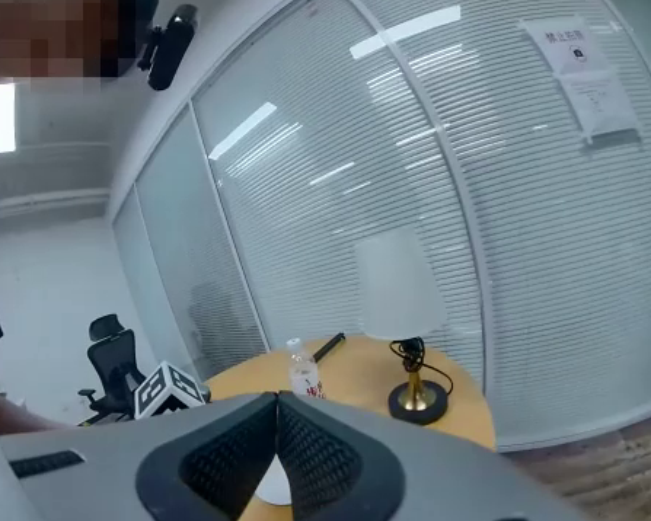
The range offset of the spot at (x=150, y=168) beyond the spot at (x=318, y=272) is 442 millimetres.
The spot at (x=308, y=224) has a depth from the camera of 978 millimetres.
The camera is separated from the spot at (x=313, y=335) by 1057 millimetres.
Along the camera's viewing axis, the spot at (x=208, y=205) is 1207 millimetres out.
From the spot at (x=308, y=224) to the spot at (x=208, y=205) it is 681 millimetres.
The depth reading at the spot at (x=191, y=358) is 1643 millimetres.
